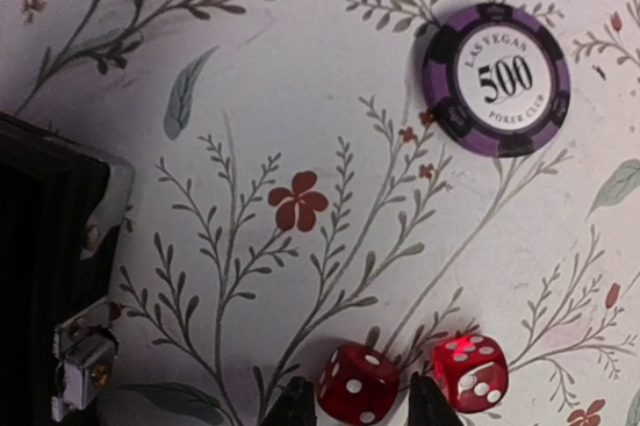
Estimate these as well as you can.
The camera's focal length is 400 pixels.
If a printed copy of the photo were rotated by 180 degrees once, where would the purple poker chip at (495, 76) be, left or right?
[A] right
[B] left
B
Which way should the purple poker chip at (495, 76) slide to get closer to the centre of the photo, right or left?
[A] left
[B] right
A
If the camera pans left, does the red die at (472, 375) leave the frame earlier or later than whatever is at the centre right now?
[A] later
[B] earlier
B
